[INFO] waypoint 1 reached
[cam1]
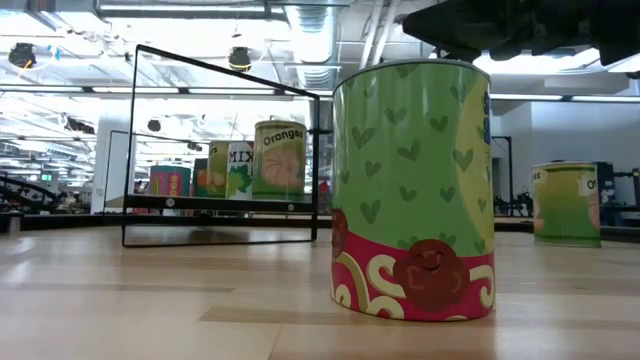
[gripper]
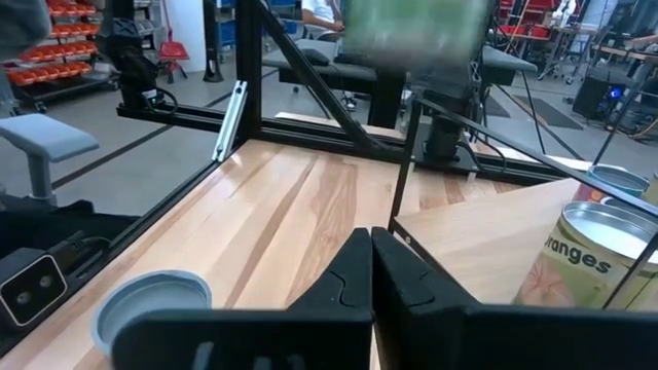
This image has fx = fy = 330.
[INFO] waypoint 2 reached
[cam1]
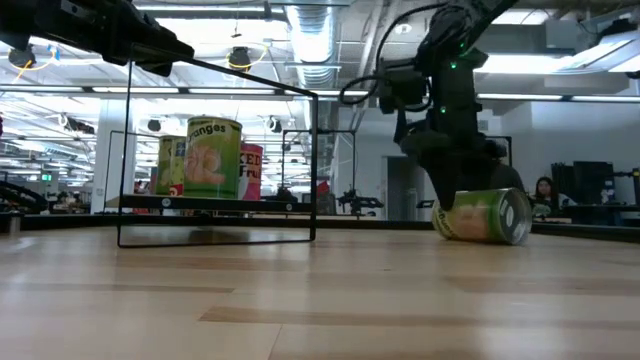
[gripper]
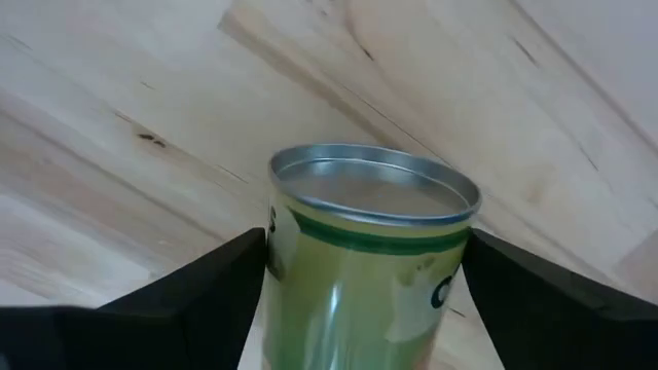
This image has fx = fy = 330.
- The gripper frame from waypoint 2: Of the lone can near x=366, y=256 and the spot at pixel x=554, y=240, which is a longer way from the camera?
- The spot at pixel x=554, y=240
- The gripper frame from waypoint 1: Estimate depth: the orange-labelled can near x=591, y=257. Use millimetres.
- 211 mm
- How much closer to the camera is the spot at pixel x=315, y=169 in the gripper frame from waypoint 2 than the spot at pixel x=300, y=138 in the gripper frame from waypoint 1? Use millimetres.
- 511 mm
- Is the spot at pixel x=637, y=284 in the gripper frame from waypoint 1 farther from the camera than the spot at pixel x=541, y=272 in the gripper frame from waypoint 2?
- Yes
